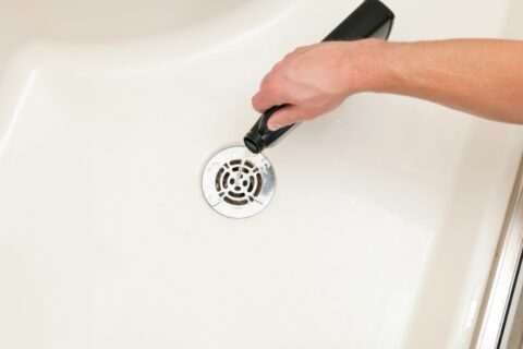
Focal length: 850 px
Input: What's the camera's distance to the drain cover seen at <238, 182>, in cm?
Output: 99.1 centimetres
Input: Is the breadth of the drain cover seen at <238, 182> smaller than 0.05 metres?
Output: no
